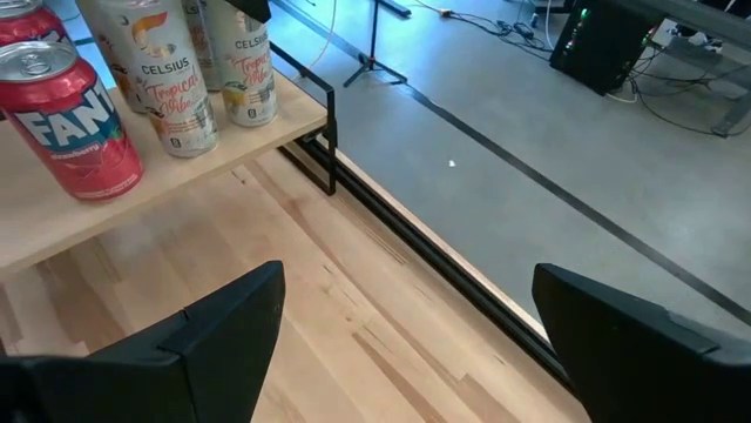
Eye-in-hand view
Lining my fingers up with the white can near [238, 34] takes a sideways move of 5.8 in left.
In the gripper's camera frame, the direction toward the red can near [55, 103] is up.
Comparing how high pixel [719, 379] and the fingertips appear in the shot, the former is lower.
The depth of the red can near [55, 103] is 10.3 in.
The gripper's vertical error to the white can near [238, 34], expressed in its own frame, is 3.4 in up.
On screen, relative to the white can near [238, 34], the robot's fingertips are lower.
